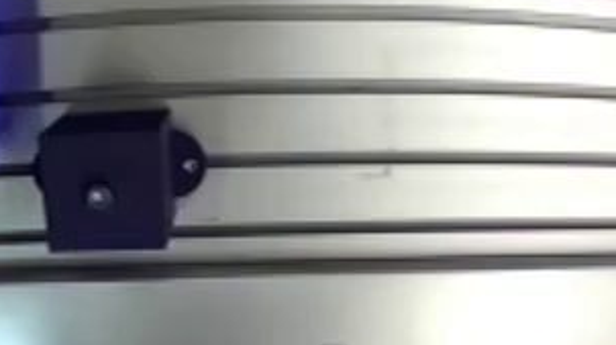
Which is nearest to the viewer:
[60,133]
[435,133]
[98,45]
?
[60,133]

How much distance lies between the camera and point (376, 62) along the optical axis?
0.522m

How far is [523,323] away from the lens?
56.8cm

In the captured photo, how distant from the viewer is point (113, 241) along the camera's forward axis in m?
0.465

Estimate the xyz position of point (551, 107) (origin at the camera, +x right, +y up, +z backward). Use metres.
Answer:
(0.173, 0.049, -0.539)

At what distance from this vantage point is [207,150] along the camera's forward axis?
1.733 feet

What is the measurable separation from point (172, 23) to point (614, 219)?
355 mm

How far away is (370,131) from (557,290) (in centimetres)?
18.7

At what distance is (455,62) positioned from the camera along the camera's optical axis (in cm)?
52.6

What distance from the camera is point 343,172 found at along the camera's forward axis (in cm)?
53.9

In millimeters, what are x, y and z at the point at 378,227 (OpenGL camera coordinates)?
(50, -39, -555)

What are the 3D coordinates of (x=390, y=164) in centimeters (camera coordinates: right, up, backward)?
(5.7, 0.6, -54.3)

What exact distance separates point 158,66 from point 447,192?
0.218 m

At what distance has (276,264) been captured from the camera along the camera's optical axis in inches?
21.74

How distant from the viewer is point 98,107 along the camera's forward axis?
51.5cm

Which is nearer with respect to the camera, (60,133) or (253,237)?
(60,133)

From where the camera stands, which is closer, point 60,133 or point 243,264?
point 60,133

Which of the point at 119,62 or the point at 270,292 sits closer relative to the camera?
the point at 119,62

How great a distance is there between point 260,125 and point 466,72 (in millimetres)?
145

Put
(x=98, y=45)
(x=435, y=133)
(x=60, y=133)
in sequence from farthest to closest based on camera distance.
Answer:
1. (x=435, y=133)
2. (x=98, y=45)
3. (x=60, y=133)

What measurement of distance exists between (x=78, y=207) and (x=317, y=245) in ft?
0.575

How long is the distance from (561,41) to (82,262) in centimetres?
37.5

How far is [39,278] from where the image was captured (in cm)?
53.2
